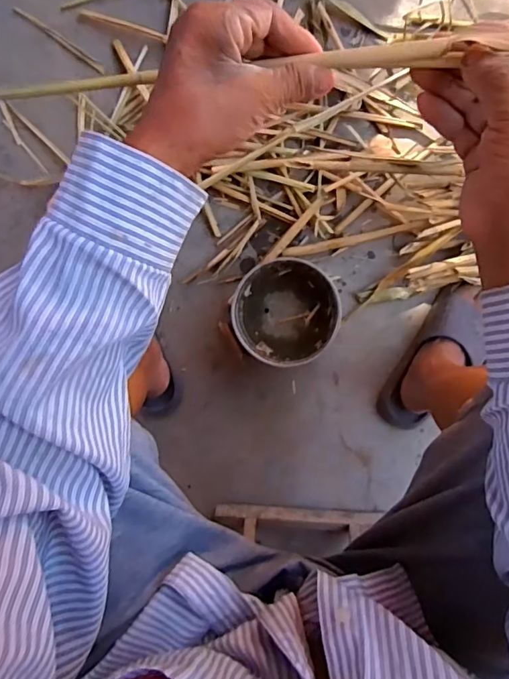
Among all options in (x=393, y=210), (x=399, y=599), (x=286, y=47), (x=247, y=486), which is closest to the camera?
(x=286, y=47)

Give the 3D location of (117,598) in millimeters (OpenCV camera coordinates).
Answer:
(-107, 203, 413)

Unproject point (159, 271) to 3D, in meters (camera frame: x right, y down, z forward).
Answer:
(-0.059, -0.044, 0.316)

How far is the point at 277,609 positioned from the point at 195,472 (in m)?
0.506

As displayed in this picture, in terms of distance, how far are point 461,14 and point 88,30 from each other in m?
0.609

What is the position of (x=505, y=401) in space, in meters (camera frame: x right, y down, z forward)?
(0.152, 0.037, 0.293)

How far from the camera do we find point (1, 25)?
0.832 metres

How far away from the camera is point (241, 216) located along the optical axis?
0.808 meters

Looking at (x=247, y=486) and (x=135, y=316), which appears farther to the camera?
(x=247, y=486)

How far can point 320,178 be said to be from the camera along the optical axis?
77.7 cm

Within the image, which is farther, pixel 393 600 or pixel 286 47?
pixel 393 600

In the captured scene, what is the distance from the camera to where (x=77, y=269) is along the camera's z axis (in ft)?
0.941

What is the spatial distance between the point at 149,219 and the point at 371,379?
1.936 feet

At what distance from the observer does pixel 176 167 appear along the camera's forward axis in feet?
0.942

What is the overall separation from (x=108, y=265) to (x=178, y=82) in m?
0.110

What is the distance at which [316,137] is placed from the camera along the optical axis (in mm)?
763

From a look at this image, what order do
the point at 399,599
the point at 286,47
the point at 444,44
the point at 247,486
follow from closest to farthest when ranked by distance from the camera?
the point at 444,44 → the point at 286,47 → the point at 399,599 → the point at 247,486

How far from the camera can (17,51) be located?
835 mm

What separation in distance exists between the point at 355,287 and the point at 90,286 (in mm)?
573

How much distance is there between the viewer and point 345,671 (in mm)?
296

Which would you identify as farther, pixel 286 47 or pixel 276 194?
pixel 276 194

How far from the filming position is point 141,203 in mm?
285

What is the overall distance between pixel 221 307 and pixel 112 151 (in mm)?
561
